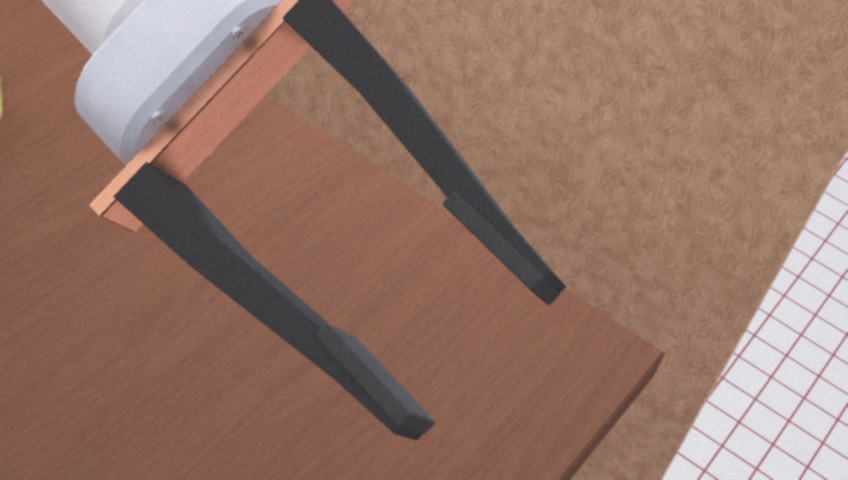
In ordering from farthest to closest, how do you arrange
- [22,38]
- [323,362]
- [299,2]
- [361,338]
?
[22,38], [361,338], [299,2], [323,362]

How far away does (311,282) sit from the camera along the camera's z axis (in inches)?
34.13

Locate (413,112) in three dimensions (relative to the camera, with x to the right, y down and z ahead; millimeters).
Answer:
(-3, -36, 377)

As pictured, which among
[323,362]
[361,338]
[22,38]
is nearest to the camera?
[323,362]

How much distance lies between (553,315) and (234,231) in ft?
0.712

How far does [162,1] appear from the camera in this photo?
1.304 feet

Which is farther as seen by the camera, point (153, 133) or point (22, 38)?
point (22, 38)

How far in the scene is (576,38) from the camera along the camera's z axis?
1.154 m

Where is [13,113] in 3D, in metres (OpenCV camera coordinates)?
(-0.281, -0.087, 0.921)

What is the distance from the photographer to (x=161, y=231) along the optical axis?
390 mm

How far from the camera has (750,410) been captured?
180.8 centimetres

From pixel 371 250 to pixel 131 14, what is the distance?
19.76 inches

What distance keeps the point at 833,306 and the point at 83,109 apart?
1722mm

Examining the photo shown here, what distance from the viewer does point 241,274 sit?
38.1 centimetres

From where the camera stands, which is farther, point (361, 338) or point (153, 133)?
point (361, 338)

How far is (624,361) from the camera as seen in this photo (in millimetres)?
870

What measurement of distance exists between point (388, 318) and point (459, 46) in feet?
1.467

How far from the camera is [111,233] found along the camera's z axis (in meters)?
0.864

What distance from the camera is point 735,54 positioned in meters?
1.069

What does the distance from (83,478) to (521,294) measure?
12.20 inches

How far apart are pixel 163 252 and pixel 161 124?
1.548 ft

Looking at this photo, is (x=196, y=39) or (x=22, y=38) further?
(x=22, y=38)

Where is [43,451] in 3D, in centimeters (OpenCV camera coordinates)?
(-21.1, 11.7, 74.7)
